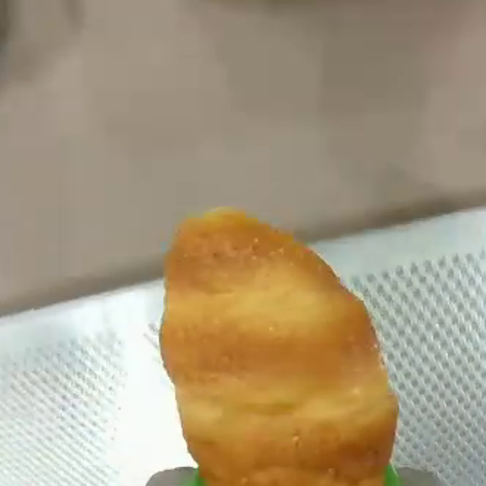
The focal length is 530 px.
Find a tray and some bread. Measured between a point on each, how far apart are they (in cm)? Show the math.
Tray: at (455, 323), depth ~ 29.9 cm
Bread: at (280, 367), depth ~ 9.5 cm
Offset in the image plane ~ 9.6 cm
Depth offset = 29.9 - 9.5 = 20.4 cm
Distance = sqrt(offset in the image plane**2 + depth offset**2) = sqrt(9.6**2 + 20.4**2) = 22.5 cm
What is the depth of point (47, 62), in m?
0.23
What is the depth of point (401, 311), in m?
0.29
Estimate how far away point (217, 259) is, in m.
0.10
